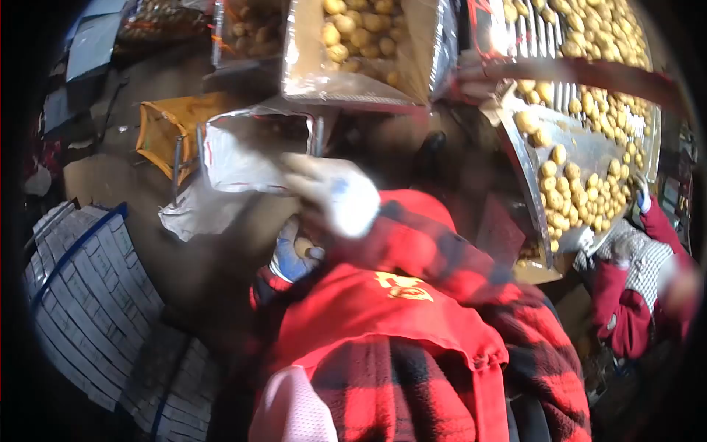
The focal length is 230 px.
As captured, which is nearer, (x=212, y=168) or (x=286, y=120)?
(x=212, y=168)

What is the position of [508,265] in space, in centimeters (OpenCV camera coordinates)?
(49.8, 16.6, 63.4)

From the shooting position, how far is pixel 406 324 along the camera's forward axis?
157mm

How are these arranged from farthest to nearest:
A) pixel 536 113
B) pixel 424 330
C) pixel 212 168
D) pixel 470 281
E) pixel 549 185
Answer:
pixel 212 168
pixel 549 185
pixel 536 113
pixel 470 281
pixel 424 330

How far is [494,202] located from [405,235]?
2.230 feet

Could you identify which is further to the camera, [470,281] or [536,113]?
[536,113]

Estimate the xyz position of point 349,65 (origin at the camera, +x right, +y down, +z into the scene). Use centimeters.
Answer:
(-3.0, -39.5, 49.9)

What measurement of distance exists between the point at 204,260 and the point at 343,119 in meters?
1.35

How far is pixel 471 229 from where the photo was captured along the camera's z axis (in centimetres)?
105.9

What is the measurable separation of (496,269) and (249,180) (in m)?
0.86

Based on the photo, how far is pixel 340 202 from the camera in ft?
0.92

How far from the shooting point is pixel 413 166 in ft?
3.59

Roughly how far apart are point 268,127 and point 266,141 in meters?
0.06

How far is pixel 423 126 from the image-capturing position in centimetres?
101.3

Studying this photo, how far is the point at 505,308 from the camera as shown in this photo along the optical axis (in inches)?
8.30

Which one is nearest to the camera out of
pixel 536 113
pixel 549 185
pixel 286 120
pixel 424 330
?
pixel 424 330

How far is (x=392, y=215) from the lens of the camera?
291 millimetres

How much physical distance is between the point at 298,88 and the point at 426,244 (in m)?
0.33

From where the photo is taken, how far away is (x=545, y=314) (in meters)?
0.17

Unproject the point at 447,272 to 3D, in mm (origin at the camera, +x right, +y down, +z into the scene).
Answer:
(114, 74, 279)

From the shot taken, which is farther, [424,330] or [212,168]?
[212,168]

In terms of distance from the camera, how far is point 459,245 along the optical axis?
0.28 meters

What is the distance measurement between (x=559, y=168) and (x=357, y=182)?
51.8 cm
